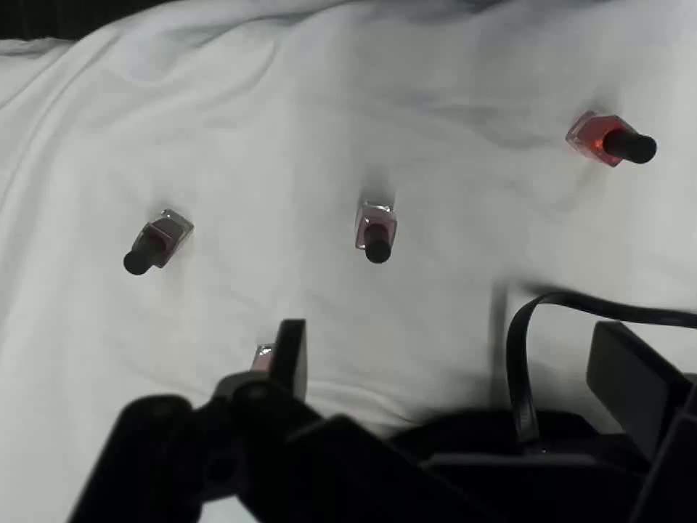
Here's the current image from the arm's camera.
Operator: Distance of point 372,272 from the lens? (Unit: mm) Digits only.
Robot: 443
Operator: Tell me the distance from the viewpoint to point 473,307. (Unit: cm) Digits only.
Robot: 45.1
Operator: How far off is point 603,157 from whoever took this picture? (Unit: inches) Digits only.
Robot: 15.0
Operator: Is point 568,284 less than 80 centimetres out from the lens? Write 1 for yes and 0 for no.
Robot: 1
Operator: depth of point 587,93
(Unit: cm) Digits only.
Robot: 39.2
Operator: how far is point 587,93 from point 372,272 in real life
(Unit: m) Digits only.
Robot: 0.211
